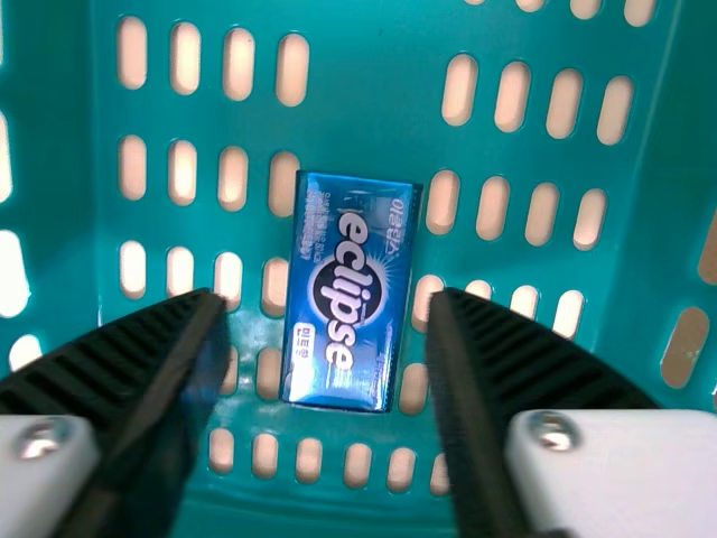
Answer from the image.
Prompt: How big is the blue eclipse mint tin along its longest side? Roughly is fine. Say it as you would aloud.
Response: eight centimetres

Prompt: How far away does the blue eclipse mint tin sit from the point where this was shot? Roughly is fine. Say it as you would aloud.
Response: fourteen centimetres

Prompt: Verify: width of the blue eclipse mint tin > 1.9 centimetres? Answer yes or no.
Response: yes

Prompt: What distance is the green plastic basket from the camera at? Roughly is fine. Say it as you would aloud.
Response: fifteen centimetres

